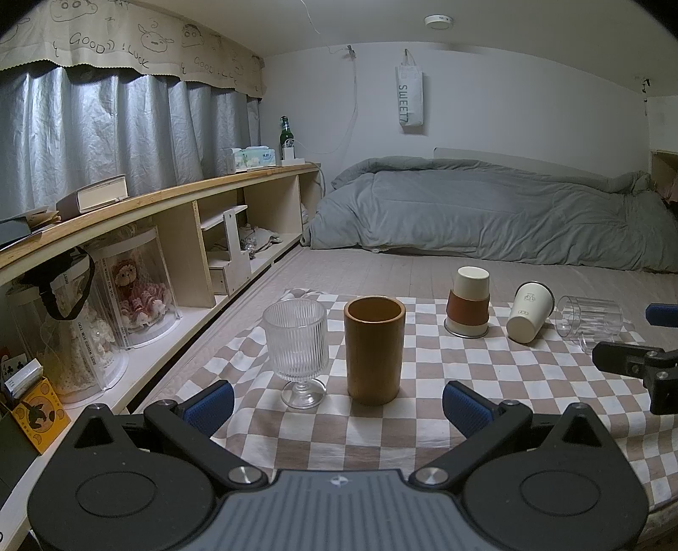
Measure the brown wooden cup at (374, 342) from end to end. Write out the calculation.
Physical span ≈ 13.5 cm
Opposite edges: (374, 296), (374, 405)
Apparent span = 405 - 296 = 109 px
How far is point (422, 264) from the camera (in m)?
1.056
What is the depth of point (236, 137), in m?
1.209
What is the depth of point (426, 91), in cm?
119.6
